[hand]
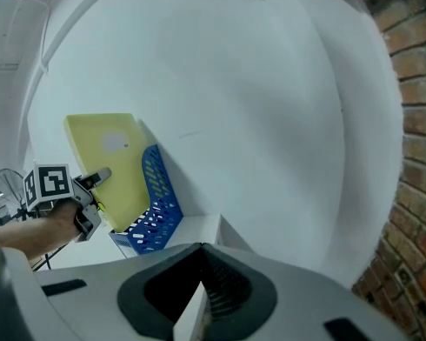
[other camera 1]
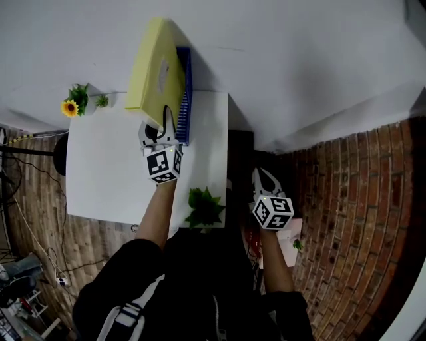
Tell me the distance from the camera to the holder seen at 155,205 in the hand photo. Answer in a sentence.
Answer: The camera is separated from the holder seen at 155,205 in the hand photo by 38.1 cm.
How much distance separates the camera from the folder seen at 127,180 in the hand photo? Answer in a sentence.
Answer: Looking through the camera, the folder seen at 127,180 in the hand photo is about 32.2 cm away.
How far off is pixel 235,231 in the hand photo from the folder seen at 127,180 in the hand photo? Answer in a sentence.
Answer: The distance of the folder seen at 127,180 in the hand photo from pixel 235,231 in the hand photo is about 42.4 cm.
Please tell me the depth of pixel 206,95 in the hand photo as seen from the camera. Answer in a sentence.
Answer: The distance from the camera to pixel 206,95 in the hand photo is 37.1 cm.
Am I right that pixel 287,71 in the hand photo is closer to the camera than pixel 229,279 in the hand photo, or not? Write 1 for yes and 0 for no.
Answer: 0
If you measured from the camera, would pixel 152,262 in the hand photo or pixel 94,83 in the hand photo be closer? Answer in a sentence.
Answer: Of pixel 94,83 in the hand photo and pixel 152,262 in the hand photo, the one nearer the lens is pixel 152,262 in the hand photo.
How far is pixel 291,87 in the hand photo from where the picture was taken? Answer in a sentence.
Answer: Along the camera's viewing axis, pixel 291,87 in the hand photo is 32.1 cm out.
